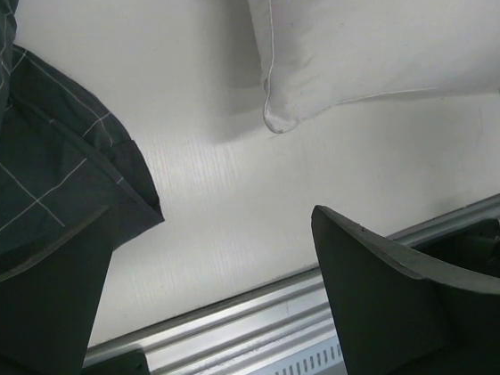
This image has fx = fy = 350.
<question>By how much, and which way, is the pillow seen at 357,35 off to the side of the gripper? Use a full sentence.</question>
<answer>Measured left/right from the fingertips, the pillow seen at 357,35 sits 13.6 centimeters right.</answer>
<question>How far off is the pillow seen at 357,35 from whoever took this picture? Use a full sentence.</question>
<answer>As far as I can tell, the pillow seen at 357,35 is 31.9 centimeters from the camera.</answer>
